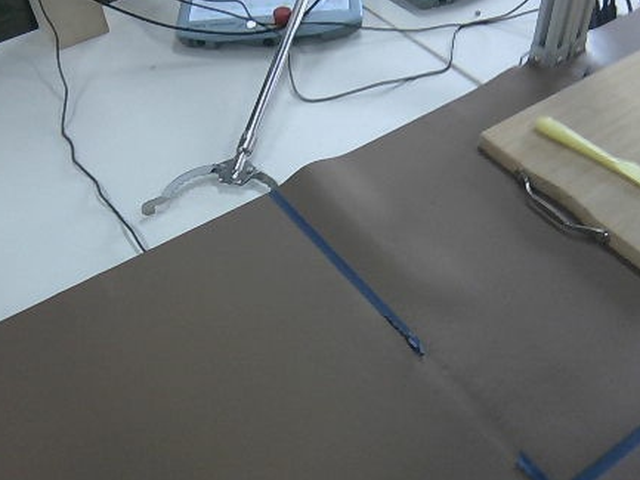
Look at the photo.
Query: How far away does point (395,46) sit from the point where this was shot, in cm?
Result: About 107.7 cm from the camera.
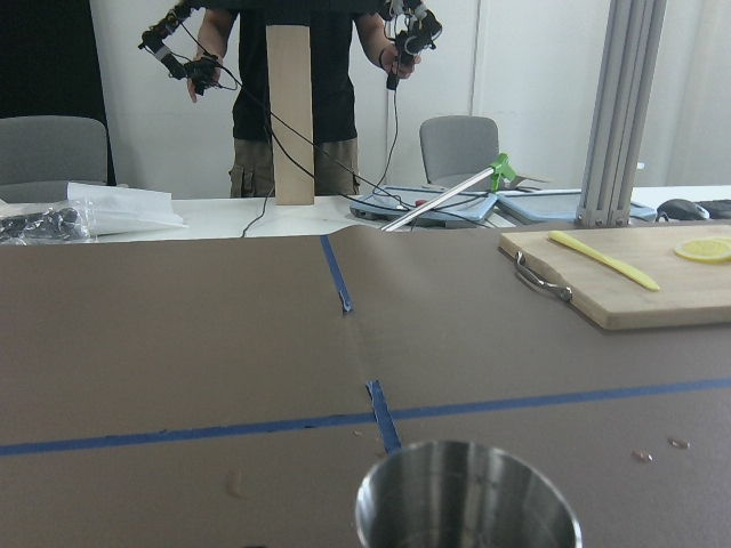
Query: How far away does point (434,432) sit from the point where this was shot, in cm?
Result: About 32.5 cm from the camera.
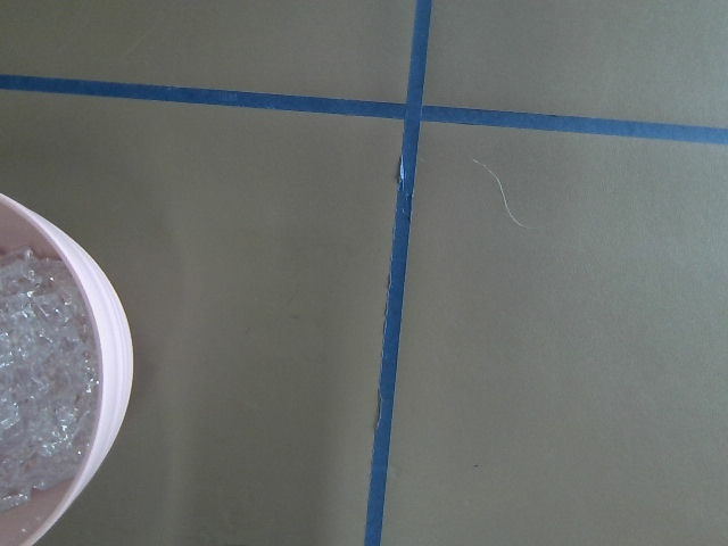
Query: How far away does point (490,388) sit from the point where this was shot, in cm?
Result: About 33.2 cm from the camera.
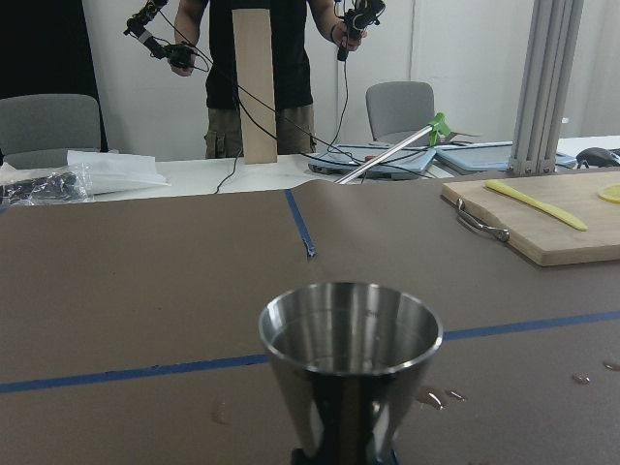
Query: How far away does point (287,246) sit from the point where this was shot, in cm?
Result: About 49.3 cm from the camera.
